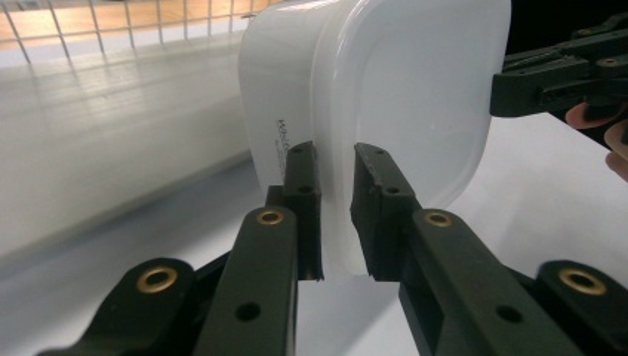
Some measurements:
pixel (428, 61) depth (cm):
14.9
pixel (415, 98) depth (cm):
15.4
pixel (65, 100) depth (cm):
22.9
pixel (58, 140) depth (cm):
20.7
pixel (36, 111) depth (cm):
21.6
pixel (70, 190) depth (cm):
18.7
